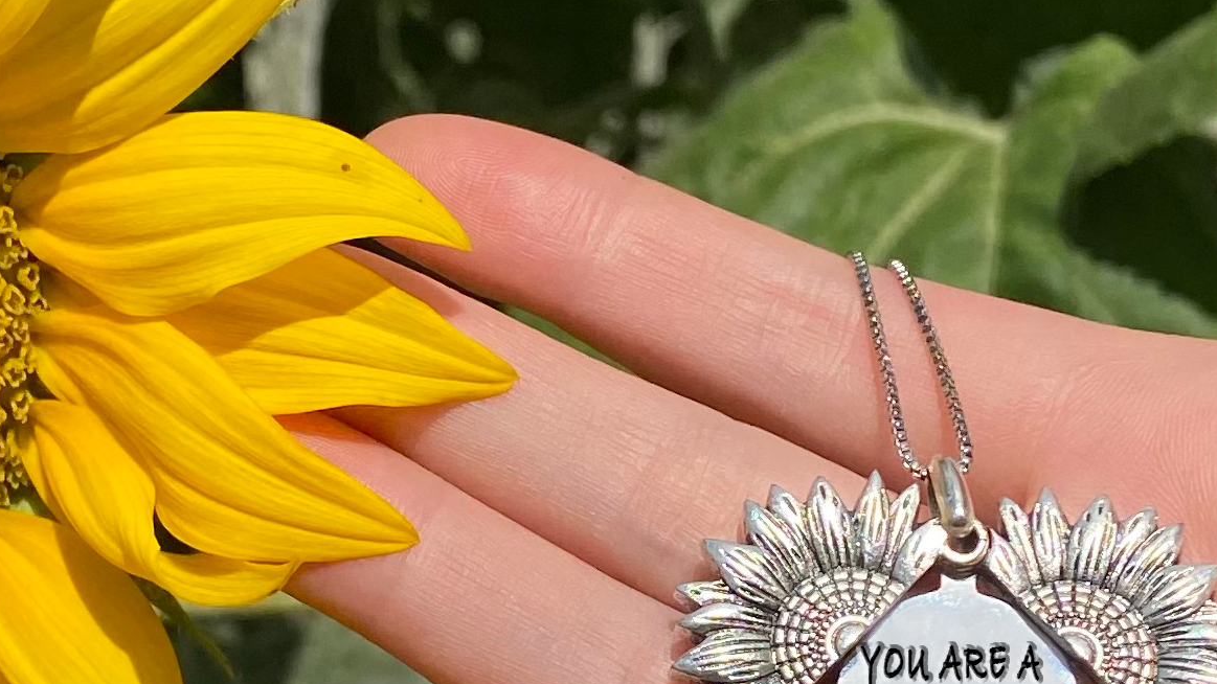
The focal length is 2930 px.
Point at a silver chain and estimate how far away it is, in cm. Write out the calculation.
Position in the image: (892, 371)
Endpoints: (858, 252), (963, 471)
Span in pixels = sqrt((963 - 858)**2 + (471 - 252)**2) = 243 px
Real span ~ 2.3 cm
Depth = focal length * real span / span in pixels = 2930 * 2.3 / 243 = 27.7 cm
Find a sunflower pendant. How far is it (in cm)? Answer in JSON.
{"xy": [960, 642], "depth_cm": 27.3}
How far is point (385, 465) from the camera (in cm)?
26.7
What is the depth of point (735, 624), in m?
0.266
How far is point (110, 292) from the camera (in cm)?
24.8
